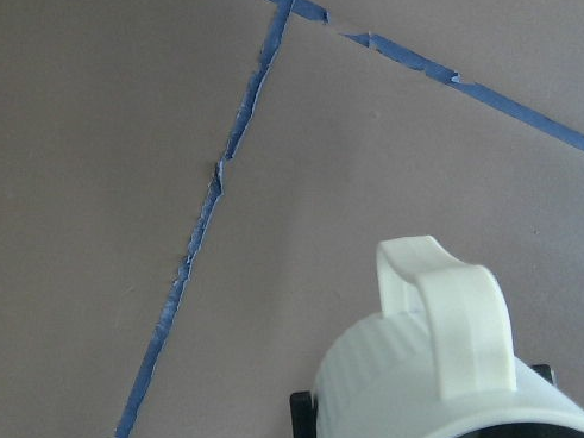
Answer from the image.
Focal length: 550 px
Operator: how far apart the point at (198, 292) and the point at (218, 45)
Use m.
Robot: 0.156 m
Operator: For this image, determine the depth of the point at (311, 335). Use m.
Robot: 0.389 m
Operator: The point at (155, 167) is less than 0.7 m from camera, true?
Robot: yes
